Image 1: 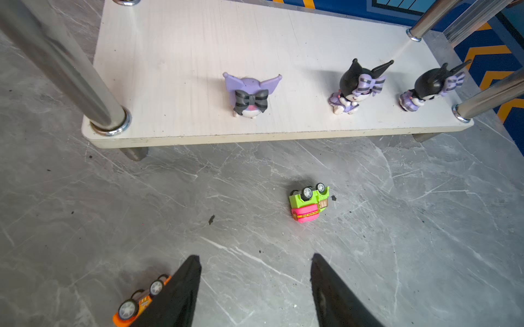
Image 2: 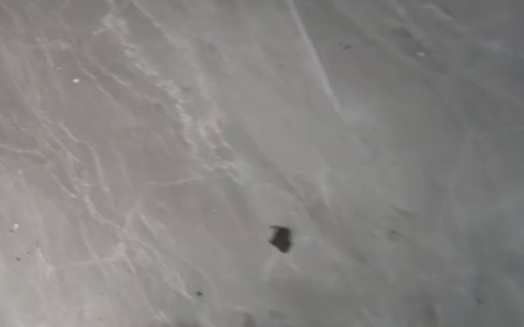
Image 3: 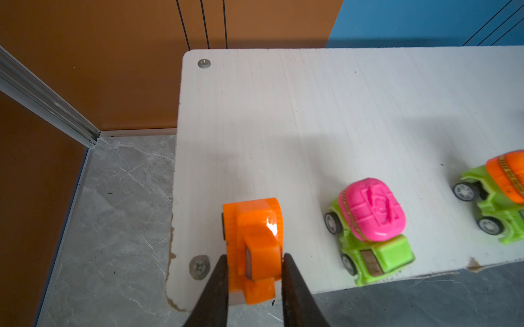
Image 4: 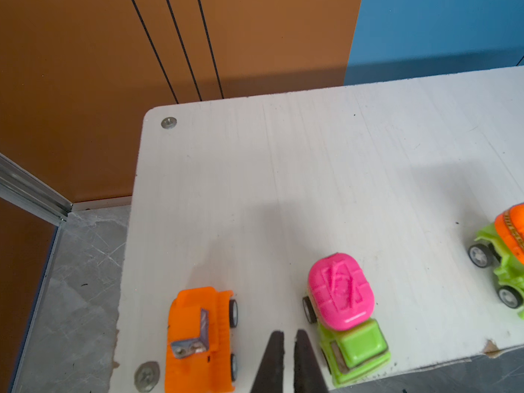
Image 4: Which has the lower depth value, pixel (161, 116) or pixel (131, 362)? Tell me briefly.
Closer: pixel (131, 362)
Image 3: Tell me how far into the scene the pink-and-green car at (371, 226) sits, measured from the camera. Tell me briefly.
The camera is 4 inches from the pink-and-green car at (371, 226).
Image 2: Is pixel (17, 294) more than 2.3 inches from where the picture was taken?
yes
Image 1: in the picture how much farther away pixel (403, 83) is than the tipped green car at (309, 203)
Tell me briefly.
2 inches.
